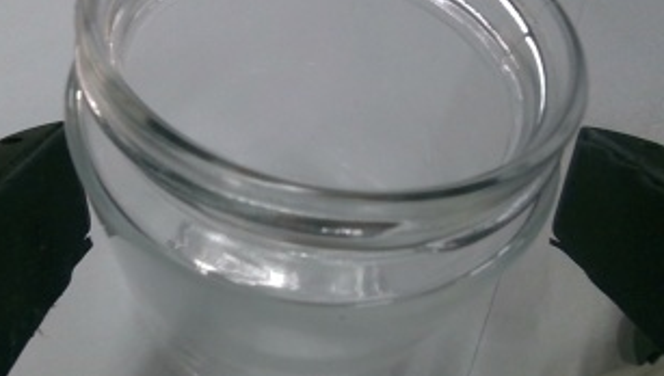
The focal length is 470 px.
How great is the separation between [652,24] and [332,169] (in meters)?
0.24

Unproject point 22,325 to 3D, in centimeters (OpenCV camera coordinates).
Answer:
(-4.7, 2.1, 6.7)

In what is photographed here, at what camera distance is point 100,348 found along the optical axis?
0.13 m

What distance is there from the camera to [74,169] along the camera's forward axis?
0.254ft

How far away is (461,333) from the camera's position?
15.7cm

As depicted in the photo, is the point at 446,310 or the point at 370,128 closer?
the point at 446,310

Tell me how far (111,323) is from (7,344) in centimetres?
7.9

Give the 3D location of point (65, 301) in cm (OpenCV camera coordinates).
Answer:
(-8.3, 3.5, 13.9)

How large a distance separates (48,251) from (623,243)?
0.09m

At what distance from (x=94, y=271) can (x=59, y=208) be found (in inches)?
3.25

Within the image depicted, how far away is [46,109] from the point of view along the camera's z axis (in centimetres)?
17.9

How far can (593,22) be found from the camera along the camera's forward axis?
0.29 m

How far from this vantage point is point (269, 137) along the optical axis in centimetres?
19.0

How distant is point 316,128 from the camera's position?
0.646 feet

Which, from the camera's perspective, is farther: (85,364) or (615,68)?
(615,68)

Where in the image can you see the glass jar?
(325, 193)

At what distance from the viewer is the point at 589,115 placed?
0.23 meters

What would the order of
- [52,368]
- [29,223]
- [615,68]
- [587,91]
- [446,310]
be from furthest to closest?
[615,68]
[587,91]
[446,310]
[52,368]
[29,223]
